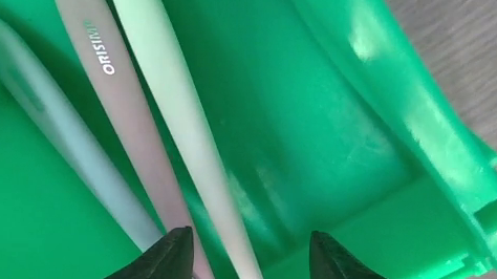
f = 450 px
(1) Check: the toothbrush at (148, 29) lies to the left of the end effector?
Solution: yes
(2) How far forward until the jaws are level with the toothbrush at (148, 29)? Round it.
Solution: About 4 cm along the axis.
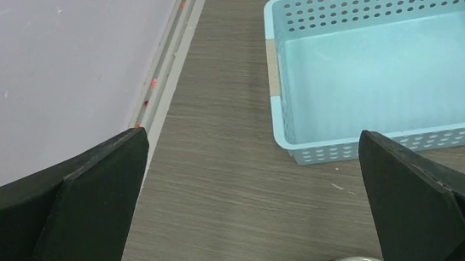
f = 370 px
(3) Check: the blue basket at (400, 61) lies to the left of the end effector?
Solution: no
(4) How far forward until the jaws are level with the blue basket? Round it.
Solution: About 26 cm along the axis.
